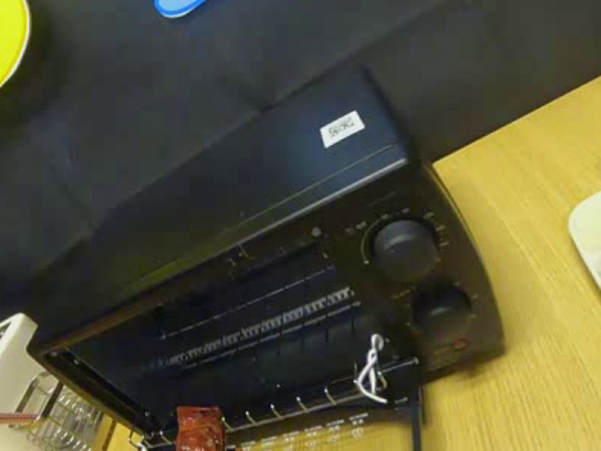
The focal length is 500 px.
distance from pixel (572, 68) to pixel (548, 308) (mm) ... 360
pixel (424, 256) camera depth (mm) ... 265
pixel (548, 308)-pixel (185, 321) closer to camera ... pixel (548, 308)
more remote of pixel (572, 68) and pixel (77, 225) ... pixel (77, 225)
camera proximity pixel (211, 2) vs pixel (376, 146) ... pixel (376, 146)
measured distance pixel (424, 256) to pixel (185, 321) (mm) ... 269
